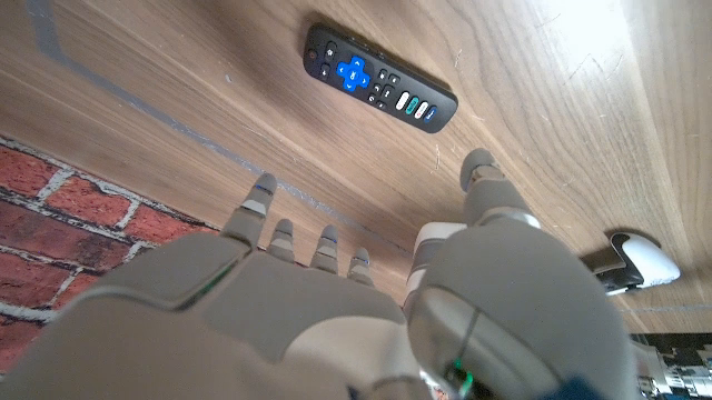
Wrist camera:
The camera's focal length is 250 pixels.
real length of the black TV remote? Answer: 13.8 centimeters
